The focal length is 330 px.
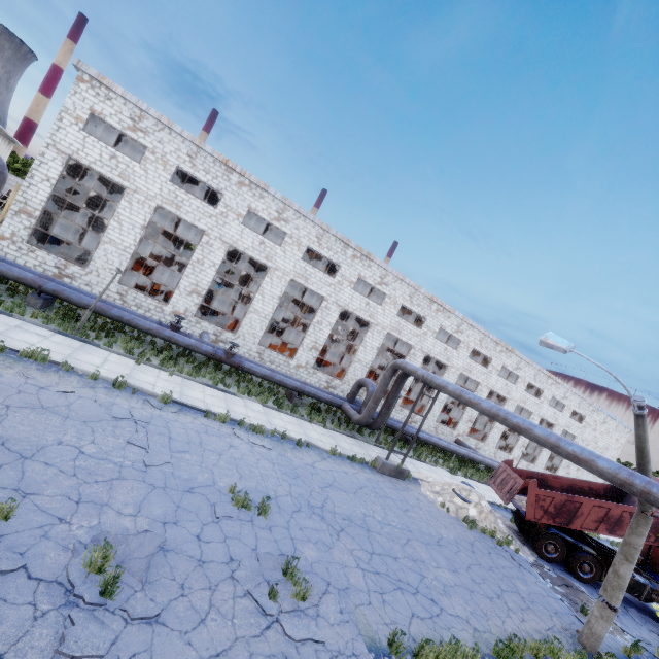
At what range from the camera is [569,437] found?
130 ft

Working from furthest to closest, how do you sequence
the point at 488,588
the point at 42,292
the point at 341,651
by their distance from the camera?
the point at 42,292, the point at 488,588, the point at 341,651

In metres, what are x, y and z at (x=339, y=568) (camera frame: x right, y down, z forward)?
(0.24, 5.82, 8.01)

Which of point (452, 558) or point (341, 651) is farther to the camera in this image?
point (452, 558)

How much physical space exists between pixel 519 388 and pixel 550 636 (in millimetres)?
27316

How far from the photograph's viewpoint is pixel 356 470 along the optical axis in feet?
48.3

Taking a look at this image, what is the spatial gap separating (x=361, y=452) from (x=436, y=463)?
7.96 meters

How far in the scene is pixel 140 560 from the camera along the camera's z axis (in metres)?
5.66

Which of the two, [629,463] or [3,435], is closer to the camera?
[3,435]

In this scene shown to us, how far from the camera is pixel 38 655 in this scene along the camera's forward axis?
397cm

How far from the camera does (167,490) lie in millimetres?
7699

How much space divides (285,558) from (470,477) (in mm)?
20372

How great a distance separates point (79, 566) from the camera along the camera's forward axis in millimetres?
5109

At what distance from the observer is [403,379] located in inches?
746

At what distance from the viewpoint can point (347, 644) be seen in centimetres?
616

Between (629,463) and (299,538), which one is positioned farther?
(629,463)

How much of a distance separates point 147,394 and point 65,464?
16.4 ft

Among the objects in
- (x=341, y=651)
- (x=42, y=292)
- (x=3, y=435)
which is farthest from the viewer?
(x=42, y=292)

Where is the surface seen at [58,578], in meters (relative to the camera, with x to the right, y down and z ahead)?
(-4.00, 3.67, 4.86)

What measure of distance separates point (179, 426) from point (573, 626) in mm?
14481

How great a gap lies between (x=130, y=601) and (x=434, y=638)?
6449 mm

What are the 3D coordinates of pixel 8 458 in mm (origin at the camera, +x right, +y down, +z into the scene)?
(-6247, 2517, 6418)

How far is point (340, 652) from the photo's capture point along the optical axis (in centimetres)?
593
